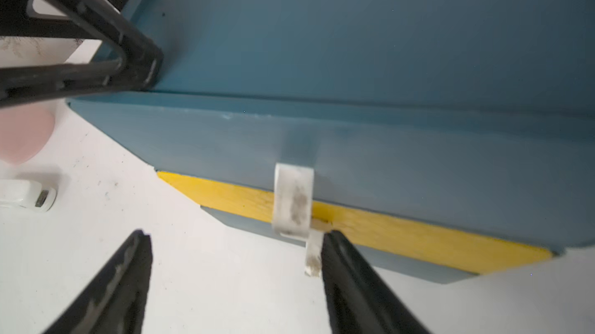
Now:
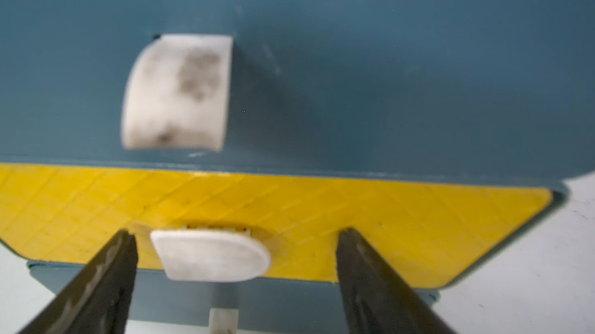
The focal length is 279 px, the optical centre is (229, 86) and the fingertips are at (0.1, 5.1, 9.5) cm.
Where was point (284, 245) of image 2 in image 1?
[351, 230]
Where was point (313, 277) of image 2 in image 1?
[370, 245]
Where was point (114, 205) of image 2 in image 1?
[248, 198]
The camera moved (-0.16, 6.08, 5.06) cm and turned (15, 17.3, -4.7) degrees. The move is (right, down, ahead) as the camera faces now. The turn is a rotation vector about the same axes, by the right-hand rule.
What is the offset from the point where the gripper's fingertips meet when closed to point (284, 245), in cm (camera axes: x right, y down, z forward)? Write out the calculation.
Match in image 1: (351, 230)
Lens distortion: small, but non-square pixels can throw off triangulation
Estimated depth: about 9.7 cm
Right of the camera: about 1.9 cm
Down from the camera: about 5.2 cm
Offset = (right, down, depth) - fingertips = (1.9, 5.2, 9.7) - (0.1, 5.1, 9.5) = (1.8, 0.1, 0.2) cm
Between the fingers? yes
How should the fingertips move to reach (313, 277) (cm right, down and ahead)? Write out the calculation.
Match in image 1: (370, 245)
Lens distortion: small, but non-square pixels can throw off triangulation
Estimated depth: about 11.1 cm
Right of the camera: about 3.3 cm
Down from the camera: about 7.1 cm
Offset = (right, down, depth) - fingertips = (3.3, 7.1, 11.1) - (0.1, 5.1, 9.5) = (3.2, 2.0, 1.6) cm
Between the fingers? no
